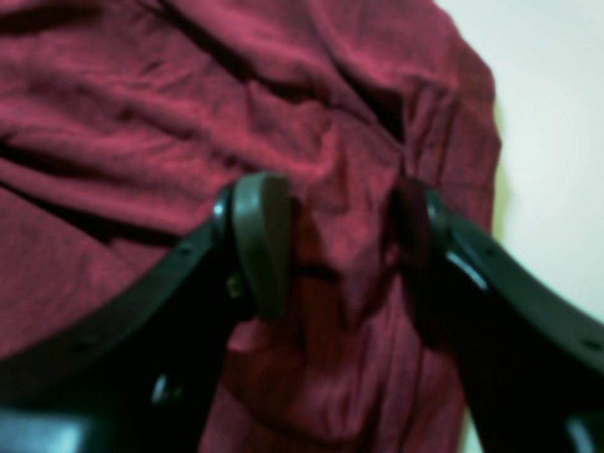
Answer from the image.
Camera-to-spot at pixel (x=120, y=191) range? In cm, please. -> Depth: 13.0 cm.
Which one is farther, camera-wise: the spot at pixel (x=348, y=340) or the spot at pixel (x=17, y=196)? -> The spot at pixel (x=17, y=196).
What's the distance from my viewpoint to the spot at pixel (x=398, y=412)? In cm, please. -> I'd say 10.4 cm.
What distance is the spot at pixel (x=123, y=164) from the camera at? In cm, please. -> The camera is 12.9 cm from the spot at pixel (x=123, y=164).
